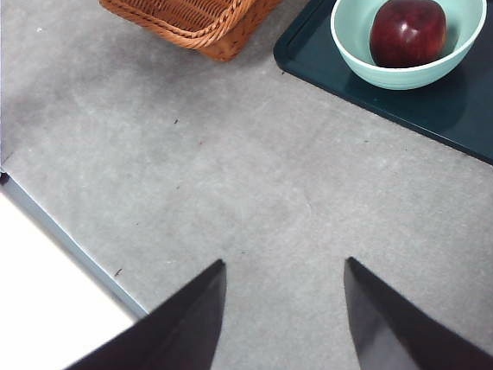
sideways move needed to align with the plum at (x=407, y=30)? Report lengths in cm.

Right by 9.8 cm.

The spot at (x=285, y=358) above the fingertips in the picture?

No.

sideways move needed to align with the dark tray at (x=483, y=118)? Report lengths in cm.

Right by 16.3 cm.

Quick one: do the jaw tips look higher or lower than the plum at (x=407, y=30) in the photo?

Lower.

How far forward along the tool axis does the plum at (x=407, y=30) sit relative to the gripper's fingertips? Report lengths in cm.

Approximately 22.5 cm.

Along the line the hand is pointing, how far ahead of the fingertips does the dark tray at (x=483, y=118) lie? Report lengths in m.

Approximately 0.211 m.

